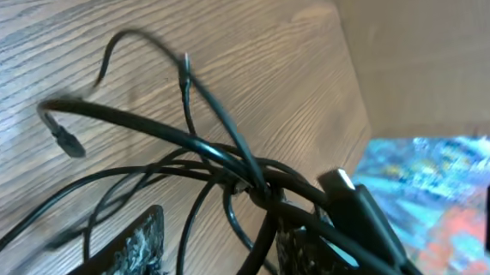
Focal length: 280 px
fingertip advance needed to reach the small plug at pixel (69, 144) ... 15.8 cm.
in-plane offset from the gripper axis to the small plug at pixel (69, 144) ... 14.7 cm to the left; 6.3 cm down.
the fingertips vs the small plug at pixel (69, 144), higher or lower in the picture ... Lower.
